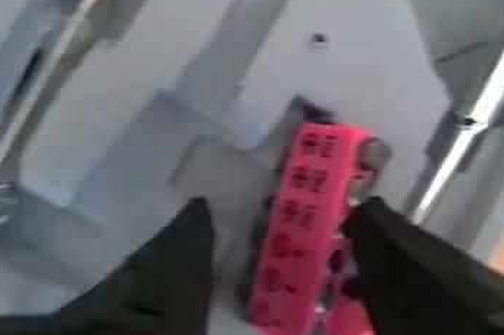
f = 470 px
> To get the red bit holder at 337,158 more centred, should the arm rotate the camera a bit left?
no
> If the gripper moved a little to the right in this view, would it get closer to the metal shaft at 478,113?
yes
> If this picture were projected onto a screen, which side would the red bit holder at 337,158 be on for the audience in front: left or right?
right
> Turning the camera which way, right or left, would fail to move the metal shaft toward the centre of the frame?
left
